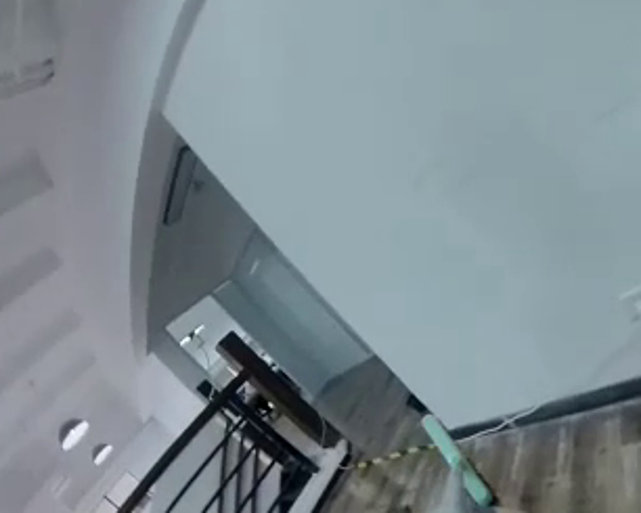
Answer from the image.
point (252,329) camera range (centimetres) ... 506
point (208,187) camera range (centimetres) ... 384
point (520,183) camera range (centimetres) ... 75
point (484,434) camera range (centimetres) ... 115
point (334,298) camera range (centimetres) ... 137
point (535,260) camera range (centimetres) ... 79
